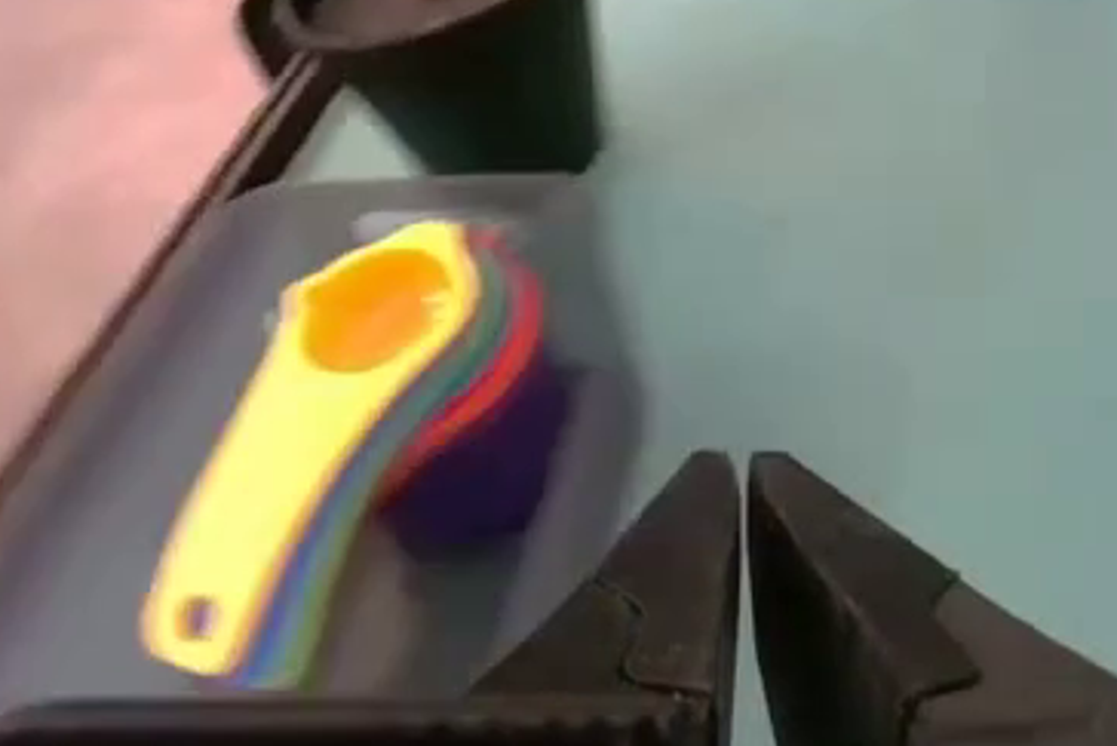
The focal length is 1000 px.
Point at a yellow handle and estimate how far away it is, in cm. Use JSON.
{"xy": [378, 311], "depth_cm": 28.0}
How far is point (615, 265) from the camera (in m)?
0.369
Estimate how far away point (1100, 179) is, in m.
0.341
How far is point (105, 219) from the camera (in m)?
2.081
